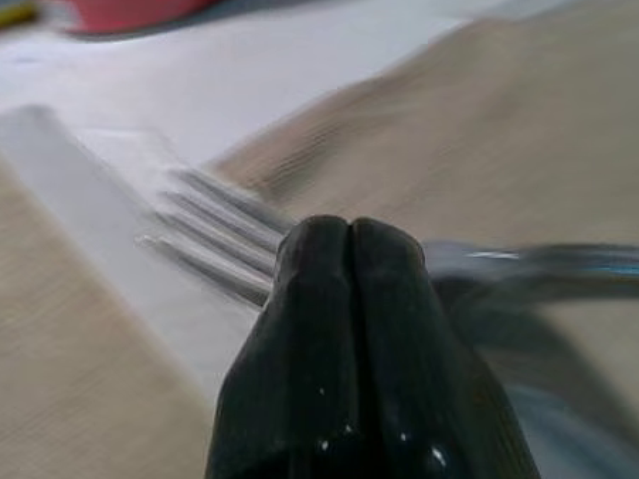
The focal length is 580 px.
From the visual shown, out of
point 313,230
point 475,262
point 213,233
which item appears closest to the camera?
point 313,230

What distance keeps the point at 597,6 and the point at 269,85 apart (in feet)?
0.410

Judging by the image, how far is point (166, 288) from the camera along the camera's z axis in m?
0.132

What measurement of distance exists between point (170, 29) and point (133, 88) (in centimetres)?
5.7

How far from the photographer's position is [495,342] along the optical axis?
4.29 inches

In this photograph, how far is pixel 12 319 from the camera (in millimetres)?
129

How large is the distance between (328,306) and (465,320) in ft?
0.169

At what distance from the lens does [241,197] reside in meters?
0.152

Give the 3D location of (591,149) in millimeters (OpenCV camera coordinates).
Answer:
(70, -23, 147)

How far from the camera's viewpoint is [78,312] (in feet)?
0.422

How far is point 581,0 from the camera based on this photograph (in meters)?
0.214

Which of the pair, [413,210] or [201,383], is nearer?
[201,383]

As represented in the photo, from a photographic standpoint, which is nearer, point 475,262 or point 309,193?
point 475,262

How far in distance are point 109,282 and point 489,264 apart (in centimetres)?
8.7

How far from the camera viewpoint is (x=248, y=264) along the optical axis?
13.5 centimetres

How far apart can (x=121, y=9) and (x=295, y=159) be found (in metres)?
0.144

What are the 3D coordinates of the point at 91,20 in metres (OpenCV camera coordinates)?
(-0.105, -0.101, 0.251)

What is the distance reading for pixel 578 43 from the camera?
0.622 ft

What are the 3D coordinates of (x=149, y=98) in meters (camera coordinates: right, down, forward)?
(-0.064, -0.053, 0.207)

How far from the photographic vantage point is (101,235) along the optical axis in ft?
0.485

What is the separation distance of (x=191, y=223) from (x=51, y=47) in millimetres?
170

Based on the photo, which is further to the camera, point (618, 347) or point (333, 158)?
point (333, 158)

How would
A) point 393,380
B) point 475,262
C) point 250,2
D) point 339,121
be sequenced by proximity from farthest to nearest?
point 250,2, point 339,121, point 475,262, point 393,380
